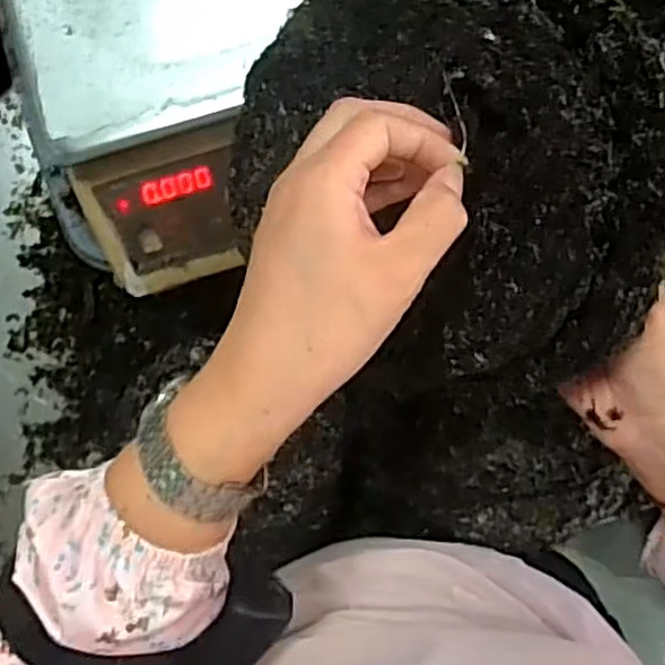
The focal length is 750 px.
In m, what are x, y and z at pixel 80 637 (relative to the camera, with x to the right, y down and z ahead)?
(-0.086, 0.101, 0.288)

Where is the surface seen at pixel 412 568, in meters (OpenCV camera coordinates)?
(0.052, 0.142, 0.503)

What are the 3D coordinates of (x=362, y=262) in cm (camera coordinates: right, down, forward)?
(1.2, -2.7, 27.5)

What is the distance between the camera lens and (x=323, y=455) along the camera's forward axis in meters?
0.714

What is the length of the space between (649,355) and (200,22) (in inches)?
13.79

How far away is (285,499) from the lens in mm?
721

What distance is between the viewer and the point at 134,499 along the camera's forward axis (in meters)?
0.294

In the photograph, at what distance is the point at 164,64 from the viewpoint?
486 millimetres

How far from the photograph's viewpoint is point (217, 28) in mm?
479

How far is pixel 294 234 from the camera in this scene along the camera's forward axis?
10.88 inches

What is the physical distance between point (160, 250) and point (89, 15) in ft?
0.574

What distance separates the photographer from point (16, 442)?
2.644 ft

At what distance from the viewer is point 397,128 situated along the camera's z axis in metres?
0.297

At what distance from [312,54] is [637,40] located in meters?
0.162

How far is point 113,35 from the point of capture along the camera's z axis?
1.595 feet
